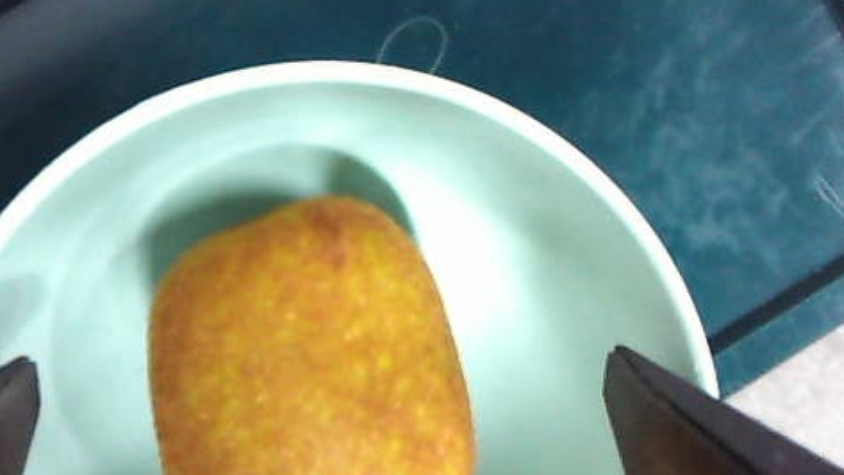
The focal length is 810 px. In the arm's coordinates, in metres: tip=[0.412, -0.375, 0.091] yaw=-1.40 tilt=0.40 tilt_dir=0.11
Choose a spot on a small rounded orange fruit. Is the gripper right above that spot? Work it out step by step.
Small rounded orange fruit: pixel (309, 391)
Where the gripper would land: (330, 364)
Error right in the picture ≈ -0.004 m
Error up in the picture ≈ -0.004 m
Picture right, in the arm's axes = (cos(yaw), sin(yaw)) = (cos(-1.40), sin(-1.40)) = (0.170, -0.985)
Picture up, in the arm's axes = (-sin(yaw), cos(yaw)) = (0.985, 0.170)
Move = error right · picture right + error up · picture up = -0.004 · (0.170, -0.985) + (-0.004) · (0.985, 0.170) = (-0.005, 0.003) m
New position = tip + move = (0.412, -0.375) + (-0.005, 0.003) = (0.407, -0.372) m
Distance to move = √((-0.005)² + 0.003²) = 0.006 m
Lined up (within 0.02 m)? 0.006 < 0.02, so yes
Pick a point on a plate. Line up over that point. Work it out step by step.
Plate: pixel (552, 272)
Where the gripper would land: (330, 364)
Error right in the picture ≈ 0.045 m
Error up in the picture ≈ 0.013 m
Picture right, in the arm's axes = (cos(yaw), sin(yaw)) = (cos(-1.40), sin(-1.40)) = (0.170, -0.985)
Picture up, in the arm's axes = (-sin(yaw), cos(yaw)) = (0.985, 0.170)
Move = error right · picture right + error up · picture up = 0.045 · (0.170, -0.985) + 0.013 · (0.985, 0.170) = (0.020, -0.042) m
New position = tip + move = (0.412, -0.375) + (0.020, -0.042) = (0.432, -0.417) m
Distance to move = √(0.020² + (-0.042)²) = 0.047 m
Lined up to begin with (within 0.02 m)? 0.047 ≥ 0.02, so no
